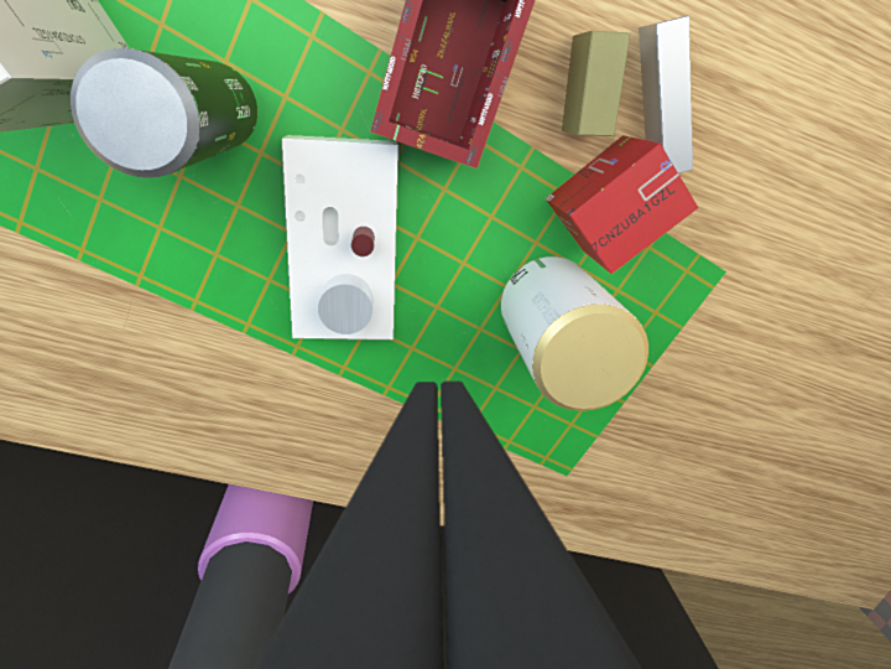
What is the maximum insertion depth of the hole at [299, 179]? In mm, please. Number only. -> 3
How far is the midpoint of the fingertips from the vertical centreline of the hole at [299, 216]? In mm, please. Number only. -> 71
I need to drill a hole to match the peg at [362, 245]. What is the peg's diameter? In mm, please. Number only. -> 15
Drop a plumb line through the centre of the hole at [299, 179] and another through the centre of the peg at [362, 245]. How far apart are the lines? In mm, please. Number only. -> 55
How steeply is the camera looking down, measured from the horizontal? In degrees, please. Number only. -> 65
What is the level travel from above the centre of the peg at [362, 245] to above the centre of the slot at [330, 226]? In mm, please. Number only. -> 23
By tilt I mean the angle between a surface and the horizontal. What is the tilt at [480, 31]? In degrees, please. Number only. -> 0
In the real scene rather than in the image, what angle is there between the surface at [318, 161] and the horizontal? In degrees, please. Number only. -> 0
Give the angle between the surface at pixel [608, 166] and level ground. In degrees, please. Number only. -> 90
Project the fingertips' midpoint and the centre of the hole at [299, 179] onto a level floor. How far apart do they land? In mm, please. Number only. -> 72
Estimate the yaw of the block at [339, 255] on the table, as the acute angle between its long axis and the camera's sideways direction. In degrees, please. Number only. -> 86
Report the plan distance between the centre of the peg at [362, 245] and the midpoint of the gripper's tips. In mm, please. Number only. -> 33
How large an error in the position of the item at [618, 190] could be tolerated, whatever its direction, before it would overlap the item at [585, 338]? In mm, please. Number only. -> 11
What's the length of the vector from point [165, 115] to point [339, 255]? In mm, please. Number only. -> 156
